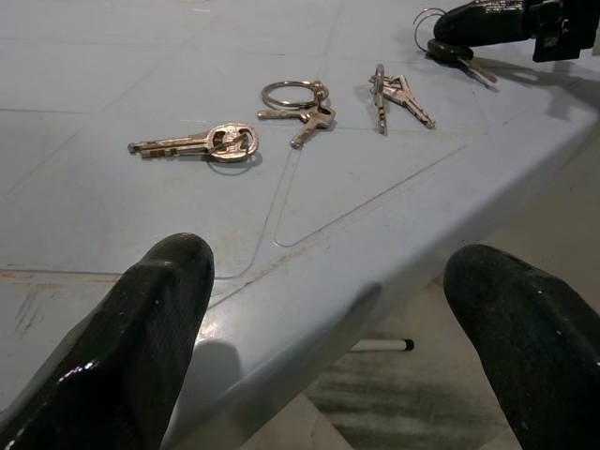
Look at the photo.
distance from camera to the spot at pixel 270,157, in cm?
19.3 cm
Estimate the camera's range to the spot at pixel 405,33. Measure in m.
0.348 m
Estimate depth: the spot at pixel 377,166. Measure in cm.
19.4 cm
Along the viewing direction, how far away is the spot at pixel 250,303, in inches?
5.0 in
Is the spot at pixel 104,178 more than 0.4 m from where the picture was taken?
No
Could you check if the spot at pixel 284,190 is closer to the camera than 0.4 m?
Yes
